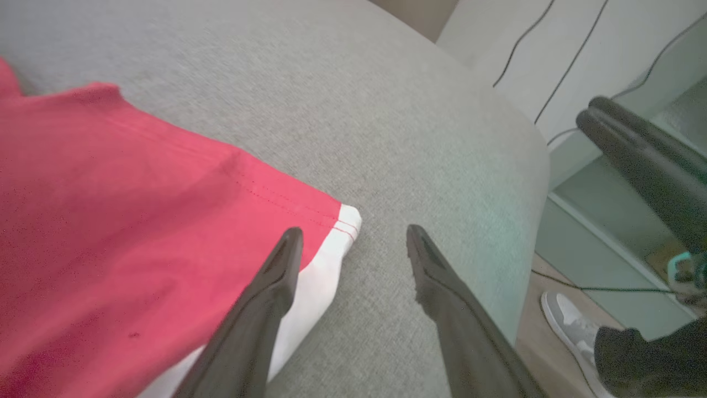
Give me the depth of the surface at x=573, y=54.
approx. 67.4 centimetres
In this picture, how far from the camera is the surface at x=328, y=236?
approx. 14.9 centimetres
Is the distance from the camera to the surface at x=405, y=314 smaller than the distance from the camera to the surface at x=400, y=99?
yes
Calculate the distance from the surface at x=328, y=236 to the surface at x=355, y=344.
approx. 5.7 centimetres
